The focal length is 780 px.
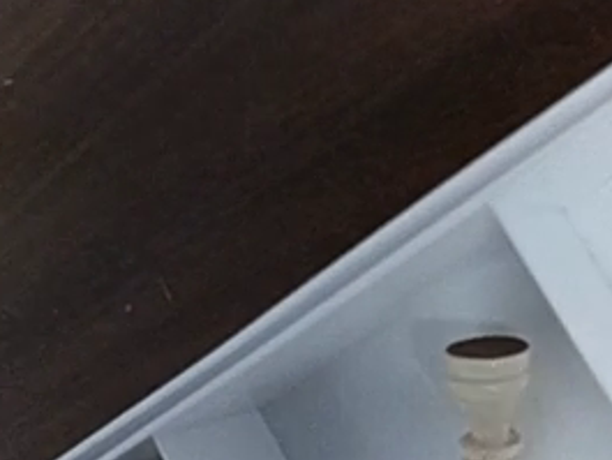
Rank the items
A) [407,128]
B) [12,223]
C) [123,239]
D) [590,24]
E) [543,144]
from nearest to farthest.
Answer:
[543,144], [590,24], [407,128], [123,239], [12,223]

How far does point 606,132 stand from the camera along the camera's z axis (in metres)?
0.099

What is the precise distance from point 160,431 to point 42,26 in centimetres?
13.1

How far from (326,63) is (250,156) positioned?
0.027m

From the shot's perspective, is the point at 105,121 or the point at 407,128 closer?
the point at 407,128

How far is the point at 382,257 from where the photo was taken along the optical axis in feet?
0.363

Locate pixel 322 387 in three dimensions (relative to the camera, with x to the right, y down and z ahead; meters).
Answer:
(0.003, 0.033, 0.160)

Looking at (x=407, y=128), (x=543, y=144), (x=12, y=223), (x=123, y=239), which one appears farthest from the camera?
(x=12, y=223)

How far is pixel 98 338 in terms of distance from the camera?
0.203 meters

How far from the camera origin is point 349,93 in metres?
0.159

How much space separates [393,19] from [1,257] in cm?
14.3

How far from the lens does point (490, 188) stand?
10.1 cm

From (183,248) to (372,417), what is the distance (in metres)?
0.062

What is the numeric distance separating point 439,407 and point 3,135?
156mm

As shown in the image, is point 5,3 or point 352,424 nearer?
point 352,424

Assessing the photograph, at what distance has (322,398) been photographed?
160 millimetres

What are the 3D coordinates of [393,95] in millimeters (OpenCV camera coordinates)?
(17, -27, 153)

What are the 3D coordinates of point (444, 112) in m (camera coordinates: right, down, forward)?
(0.027, -0.023, 0.147)

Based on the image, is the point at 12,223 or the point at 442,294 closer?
the point at 442,294

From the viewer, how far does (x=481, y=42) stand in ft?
0.468

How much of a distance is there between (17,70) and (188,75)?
72 mm

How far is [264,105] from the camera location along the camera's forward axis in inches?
6.74

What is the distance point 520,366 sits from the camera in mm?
129
